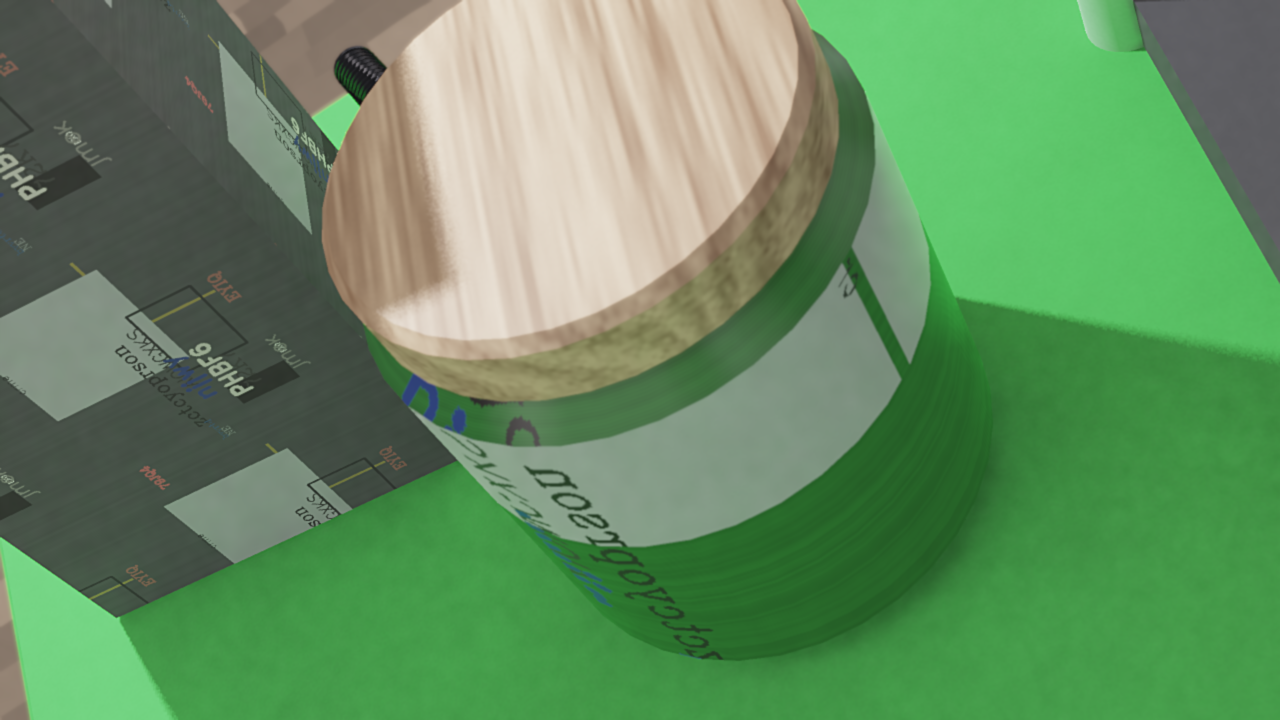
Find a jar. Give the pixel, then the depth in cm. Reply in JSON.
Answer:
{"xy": [667, 310], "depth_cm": 23.1}

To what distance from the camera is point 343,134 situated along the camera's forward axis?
17.33 inches

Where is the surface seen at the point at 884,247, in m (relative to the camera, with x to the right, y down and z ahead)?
(0.037, -0.017, 0.255)

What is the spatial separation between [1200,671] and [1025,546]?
3.8 cm

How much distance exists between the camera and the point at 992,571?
299 millimetres

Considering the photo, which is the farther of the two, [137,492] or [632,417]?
[137,492]

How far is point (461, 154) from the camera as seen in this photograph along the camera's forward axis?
0.26m

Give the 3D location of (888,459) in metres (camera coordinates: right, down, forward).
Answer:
(0.040, 0.016, 0.273)

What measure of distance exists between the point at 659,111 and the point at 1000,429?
105mm

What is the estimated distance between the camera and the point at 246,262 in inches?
12.06

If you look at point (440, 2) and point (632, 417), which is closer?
point (632, 417)

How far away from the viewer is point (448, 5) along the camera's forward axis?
1.67 m

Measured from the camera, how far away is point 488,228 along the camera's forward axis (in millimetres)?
247

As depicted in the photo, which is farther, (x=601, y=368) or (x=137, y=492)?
(x=137, y=492)

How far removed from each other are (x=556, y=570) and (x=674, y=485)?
0.288 feet

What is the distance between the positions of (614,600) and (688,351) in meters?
0.07

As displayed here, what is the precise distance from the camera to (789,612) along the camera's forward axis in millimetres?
288

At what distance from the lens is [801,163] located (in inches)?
9.31
